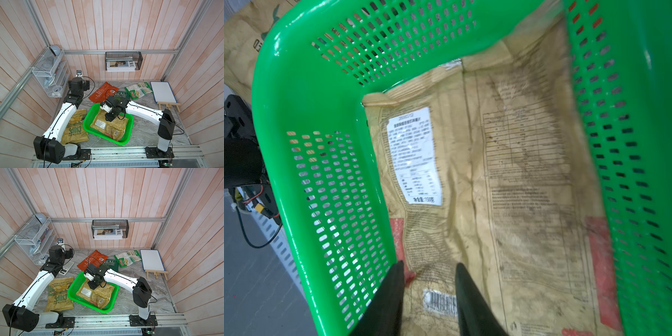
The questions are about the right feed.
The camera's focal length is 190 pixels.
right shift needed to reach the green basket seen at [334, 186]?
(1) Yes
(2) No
(2) No
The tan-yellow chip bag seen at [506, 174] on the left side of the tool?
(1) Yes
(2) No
(2) No
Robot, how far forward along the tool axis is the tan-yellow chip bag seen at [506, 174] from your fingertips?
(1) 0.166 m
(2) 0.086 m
(2) 0.086 m
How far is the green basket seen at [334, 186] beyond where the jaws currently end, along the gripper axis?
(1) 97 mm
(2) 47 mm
(1) 97 mm
